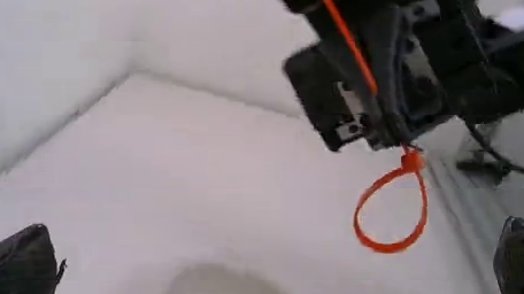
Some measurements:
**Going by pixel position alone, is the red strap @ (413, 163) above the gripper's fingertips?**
Yes.

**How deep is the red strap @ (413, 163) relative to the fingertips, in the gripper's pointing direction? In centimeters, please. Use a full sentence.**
In the pointing direction, the distance still to close between the jaws and the red strap @ (413, 163) is 8.6 centimeters.

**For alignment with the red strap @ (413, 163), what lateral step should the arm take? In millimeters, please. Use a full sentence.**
The sideways correction needed to align the end effector with the red strap @ (413, 163) is 59 millimeters right.

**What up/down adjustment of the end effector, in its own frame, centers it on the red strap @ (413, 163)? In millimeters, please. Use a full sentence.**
The TCP, moving up or down in the gripper's own frame to center on the red strap @ (413, 163), needs to go 43 millimeters down.

